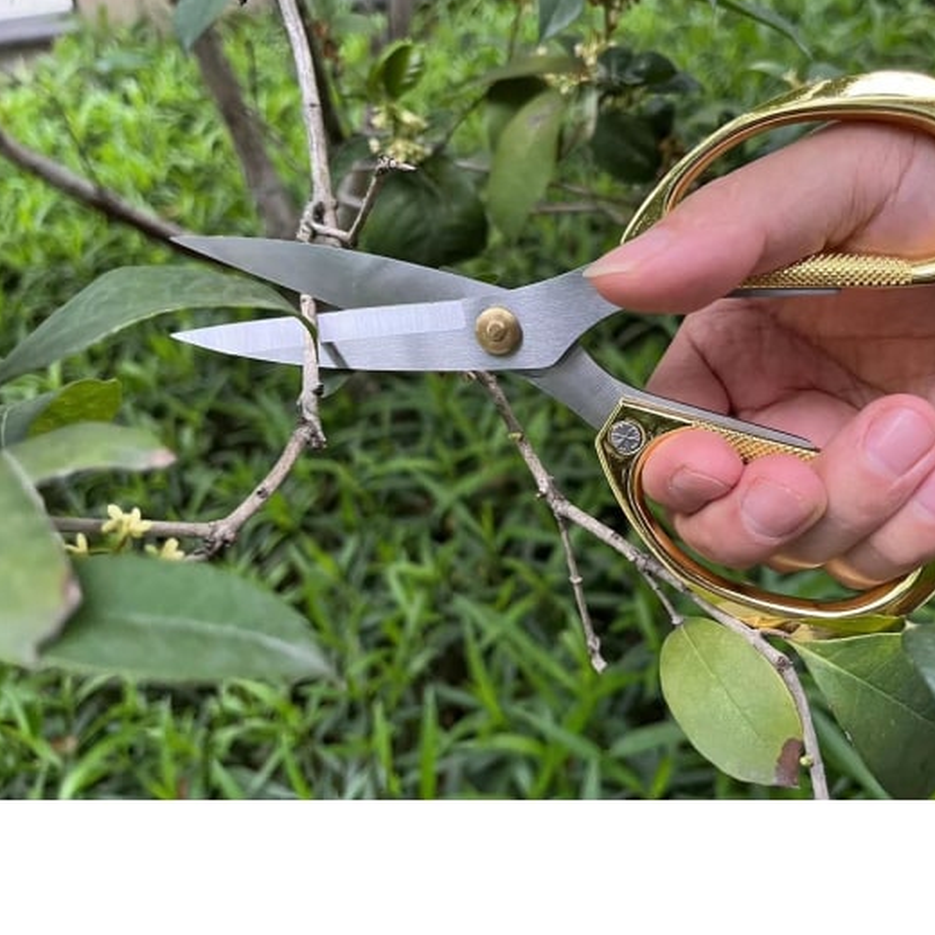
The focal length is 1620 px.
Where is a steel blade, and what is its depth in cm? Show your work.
Pixel: (425, 333)
Edge pixels: (177, 337), (615, 308)
Apparent span = √((615 − 177)² + (337 − 308)²) = 439 px
Actual span ≈ 10.1 cm
Distance from the camera = focal length × actual span / apparent span = 1620 × 10.1 / 439 = 37.3 cm
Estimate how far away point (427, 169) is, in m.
0.466
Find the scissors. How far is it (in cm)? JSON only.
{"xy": [572, 302], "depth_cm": 37.5}
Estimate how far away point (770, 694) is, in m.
0.325
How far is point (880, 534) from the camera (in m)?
0.367
